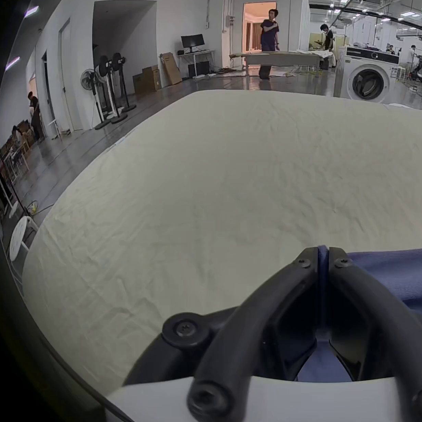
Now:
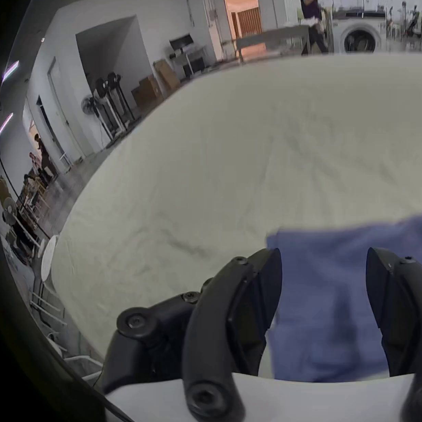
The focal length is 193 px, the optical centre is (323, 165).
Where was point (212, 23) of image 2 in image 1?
[226, 29]
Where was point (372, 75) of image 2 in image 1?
[388, 140]
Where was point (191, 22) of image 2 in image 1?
[206, 23]
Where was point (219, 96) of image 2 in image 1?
[217, 129]
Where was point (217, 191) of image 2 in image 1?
[212, 289]
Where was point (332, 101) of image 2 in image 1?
[347, 177]
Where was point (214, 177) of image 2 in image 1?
[207, 266]
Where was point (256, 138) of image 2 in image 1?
[258, 218]
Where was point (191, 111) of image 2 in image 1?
[183, 141]
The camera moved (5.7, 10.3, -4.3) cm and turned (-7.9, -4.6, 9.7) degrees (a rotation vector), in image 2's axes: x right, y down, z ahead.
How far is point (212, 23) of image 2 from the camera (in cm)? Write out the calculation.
Same point in image 1: (226, 29)
Lens distortion: too large to triangulate
Depth by eye ≈ 439.2 cm
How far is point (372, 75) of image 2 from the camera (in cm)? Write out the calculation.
Same point in image 1: (388, 140)
Lens distortion: too large to triangulate
Depth by eye ≈ 55.1 cm
